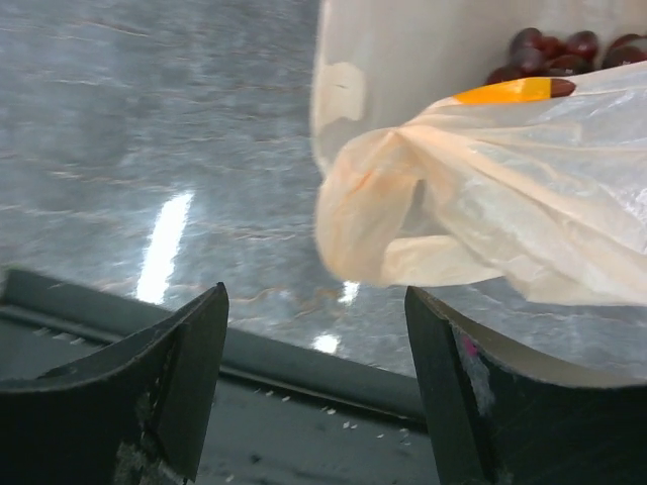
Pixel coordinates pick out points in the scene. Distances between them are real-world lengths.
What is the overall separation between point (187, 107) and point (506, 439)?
0.799ft

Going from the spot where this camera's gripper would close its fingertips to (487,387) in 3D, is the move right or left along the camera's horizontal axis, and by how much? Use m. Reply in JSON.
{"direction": "right", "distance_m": 0.035}

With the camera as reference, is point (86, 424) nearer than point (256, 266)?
Yes

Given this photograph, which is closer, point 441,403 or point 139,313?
point 441,403

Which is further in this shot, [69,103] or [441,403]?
[69,103]

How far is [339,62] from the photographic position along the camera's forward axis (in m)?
0.25

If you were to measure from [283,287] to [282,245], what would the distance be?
28mm

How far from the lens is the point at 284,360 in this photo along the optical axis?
0.27 metres

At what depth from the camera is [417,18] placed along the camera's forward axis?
0.837 feet

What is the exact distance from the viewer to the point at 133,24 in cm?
24.0

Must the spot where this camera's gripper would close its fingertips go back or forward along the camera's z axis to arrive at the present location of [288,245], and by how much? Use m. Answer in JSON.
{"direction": "forward", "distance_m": 0.110}

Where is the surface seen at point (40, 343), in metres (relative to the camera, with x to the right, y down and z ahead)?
(-0.178, 0.063, 0.248)

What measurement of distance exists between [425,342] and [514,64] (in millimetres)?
193

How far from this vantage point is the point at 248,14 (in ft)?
0.81

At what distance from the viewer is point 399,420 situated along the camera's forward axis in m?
0.28

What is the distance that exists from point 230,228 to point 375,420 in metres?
0.17

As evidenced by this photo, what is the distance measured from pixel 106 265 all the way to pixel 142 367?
7.77 inches

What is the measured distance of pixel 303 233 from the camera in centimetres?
25.9

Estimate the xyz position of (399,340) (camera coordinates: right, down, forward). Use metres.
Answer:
(0.054, 0.066, 0.271)

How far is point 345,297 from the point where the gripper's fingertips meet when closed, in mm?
118

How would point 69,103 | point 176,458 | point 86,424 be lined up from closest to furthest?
point 86,424 < point 176,458 < point 69,103

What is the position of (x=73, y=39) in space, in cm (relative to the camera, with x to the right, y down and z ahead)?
(-15.1, -12.4, 23.7)

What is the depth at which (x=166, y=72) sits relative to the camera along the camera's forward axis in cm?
24.4

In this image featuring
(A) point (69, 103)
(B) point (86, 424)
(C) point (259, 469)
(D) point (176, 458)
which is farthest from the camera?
(C) point (259, 469)

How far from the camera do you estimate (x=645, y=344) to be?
0.945ft

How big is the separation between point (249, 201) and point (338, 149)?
0.07 m

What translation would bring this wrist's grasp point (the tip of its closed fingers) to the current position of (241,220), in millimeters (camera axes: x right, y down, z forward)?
(-50, -35, 106)
